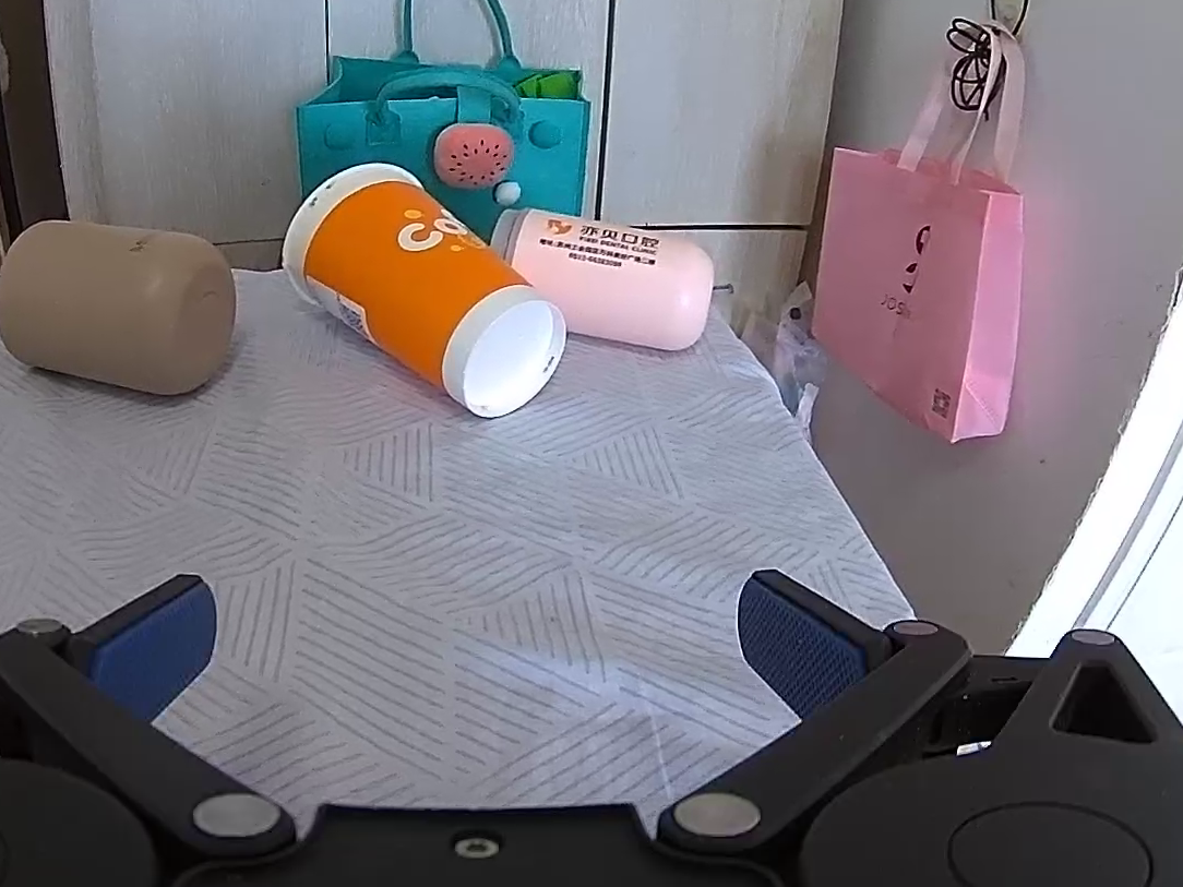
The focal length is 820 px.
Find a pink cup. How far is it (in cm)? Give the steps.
Location: (611, 276)
Endpoints: (589, 338), (610, 225)
Apparent span = √((610 - 589)² + (338 - 225)²) = 115 px
True span ≈ 6.0 cm
Distance = focal length · true span / apparent span = 820 · 6.0 / 115 = 42.8 cm
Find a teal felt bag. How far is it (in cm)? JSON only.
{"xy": [449, 143], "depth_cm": 76.4}
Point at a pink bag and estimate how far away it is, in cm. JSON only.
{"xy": [916, 290], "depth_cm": 79.1}
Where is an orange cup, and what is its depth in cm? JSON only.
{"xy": [425, 288], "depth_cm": 35.7}
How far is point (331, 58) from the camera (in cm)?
91.5
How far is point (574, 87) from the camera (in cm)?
88.2
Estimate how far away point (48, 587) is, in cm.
26.3
